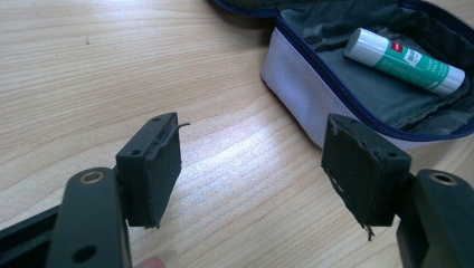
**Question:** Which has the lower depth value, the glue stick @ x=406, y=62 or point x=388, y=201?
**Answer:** Point x=388, y=201

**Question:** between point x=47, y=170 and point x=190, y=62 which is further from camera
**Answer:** Point x=190, y=62

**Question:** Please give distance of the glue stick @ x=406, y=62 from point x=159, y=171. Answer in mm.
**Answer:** 221 millimetres

